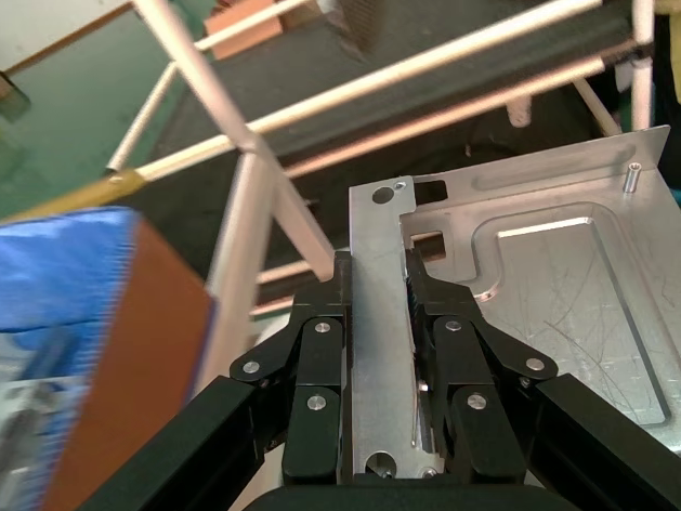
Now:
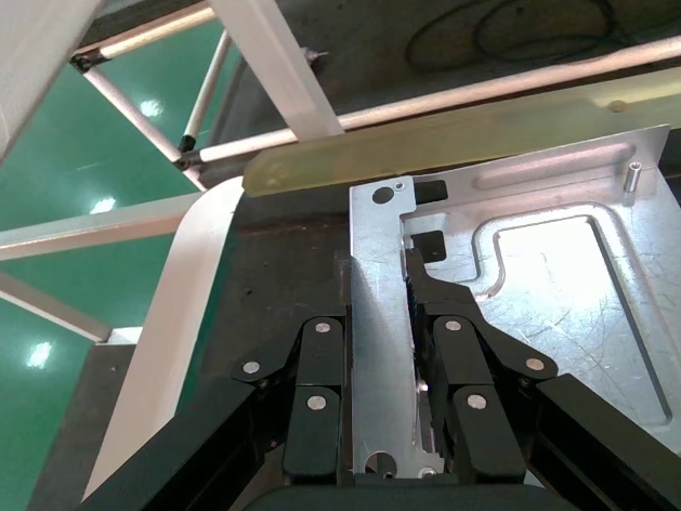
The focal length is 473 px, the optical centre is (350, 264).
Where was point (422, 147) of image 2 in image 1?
hidden
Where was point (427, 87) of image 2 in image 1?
hidden
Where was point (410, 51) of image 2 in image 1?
hidden
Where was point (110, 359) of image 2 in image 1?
hidden
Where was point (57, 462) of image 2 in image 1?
out of view
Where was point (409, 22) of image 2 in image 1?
[381, 173]
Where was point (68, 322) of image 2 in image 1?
hidden
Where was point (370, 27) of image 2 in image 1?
[351, 178]
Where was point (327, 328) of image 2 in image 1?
on the gripper
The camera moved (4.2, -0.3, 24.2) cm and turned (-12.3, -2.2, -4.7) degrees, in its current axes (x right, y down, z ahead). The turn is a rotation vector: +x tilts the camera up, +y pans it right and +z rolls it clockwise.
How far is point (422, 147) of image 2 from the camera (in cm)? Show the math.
Match in image 1: hidden, so can't triangulate
Depth ~ 28.1 cm
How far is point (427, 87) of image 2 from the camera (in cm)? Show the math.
Match in image 1: hidden, so can't triangulate
Depth ~ 91.5 cm
